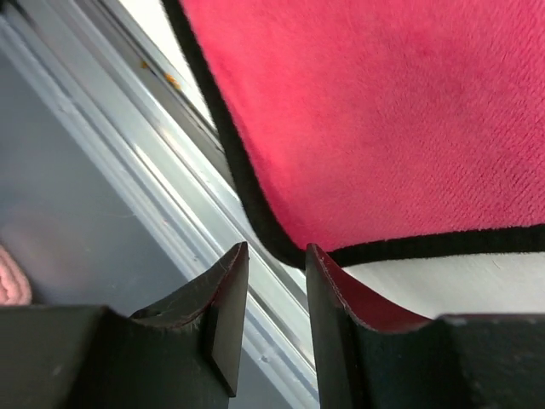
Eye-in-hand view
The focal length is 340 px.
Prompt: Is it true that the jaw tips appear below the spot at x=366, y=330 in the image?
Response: No.

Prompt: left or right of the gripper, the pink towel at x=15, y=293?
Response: Left.

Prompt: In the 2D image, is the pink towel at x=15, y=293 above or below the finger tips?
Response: Below.

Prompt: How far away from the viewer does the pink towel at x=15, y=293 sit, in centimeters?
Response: 37.5 centimeters.

